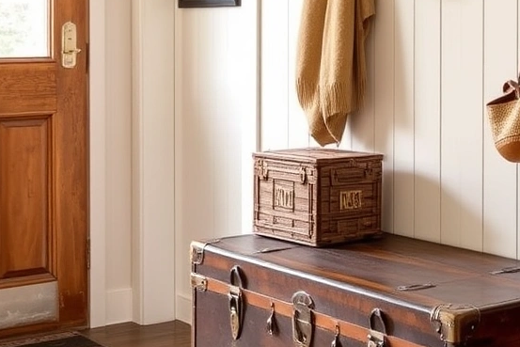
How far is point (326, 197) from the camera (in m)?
3.049
